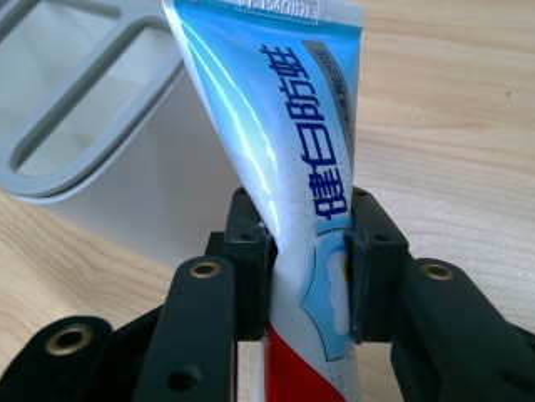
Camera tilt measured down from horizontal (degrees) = 59
